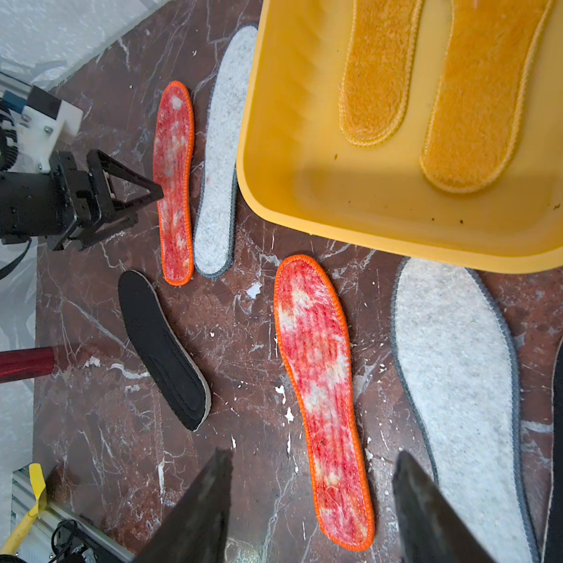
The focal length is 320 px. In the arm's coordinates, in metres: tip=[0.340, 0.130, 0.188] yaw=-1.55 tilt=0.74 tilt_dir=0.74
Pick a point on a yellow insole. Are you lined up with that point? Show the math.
Yellow insole: pixel (386, 20)
Going straight down, the gripper lands at: (426, 369)
Error right in the image: about -0.022 m
Error up in the image: about 0.260 m
Image right, in the arm's axes = (cos(yaw), sin(yaw)) = (cos(-1.55), sin(-1.55)) = (0.021, -1.000)
Image up, in the arm's axes = (-sin(yaw), cos(yaw)) = (1.000, 0.021)
Move = error right * image right + error up * image up = -0.022 * (0.021, -1.000) + 0.260 * (1.000, 0.021) = (0.260, 0.027) m
Goal = tip + move = (0.340, 0.130) + (0.260, 0.027) = (0.600, 0.157) m
Distance to move = sqrt(0.260^2 + 0.027^2) = 0.261 m
Lined up (within 0.02 m)? 0.261 >= 0.02, so no
